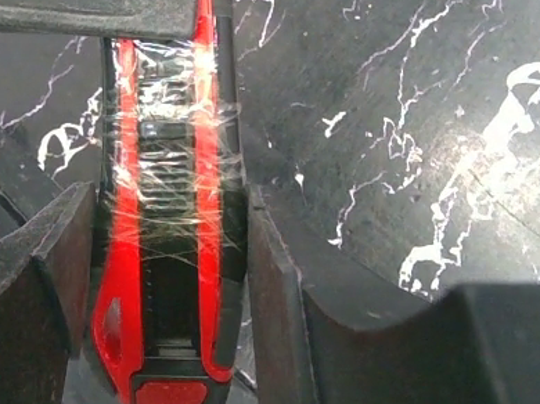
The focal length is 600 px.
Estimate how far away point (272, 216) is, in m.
0.116
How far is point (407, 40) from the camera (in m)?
0.317
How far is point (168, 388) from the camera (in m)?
0.135
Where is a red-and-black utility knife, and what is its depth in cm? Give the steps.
Location: (169, 248)
Opposite edges: (102, 109), (237, 113)
Apparent size = √((237 - 102)² + (113 - 109)²) = 135 px
Actual size ≈ 3.0 cm
Depth = focal length × actual size / apparent size = 600 × 3.0 / 135 = 13.3 cm
